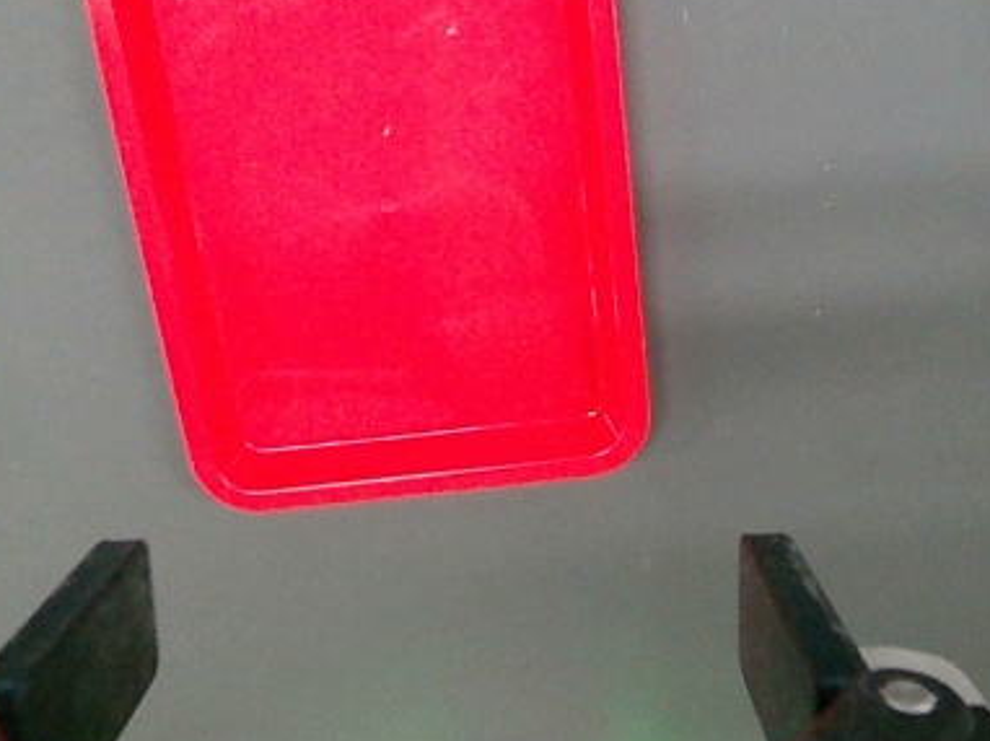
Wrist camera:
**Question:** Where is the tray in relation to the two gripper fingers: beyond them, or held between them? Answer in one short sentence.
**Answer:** The tray is beyond the gripper fingers.

**Question:** Checking alignment with the red tray located at [379, 187]: does the arm go left or right?
**Answer:** It's left for the red tray located at [379, 187].

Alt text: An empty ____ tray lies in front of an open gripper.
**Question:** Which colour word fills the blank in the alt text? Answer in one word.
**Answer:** Red

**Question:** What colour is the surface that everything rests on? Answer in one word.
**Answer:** Grey

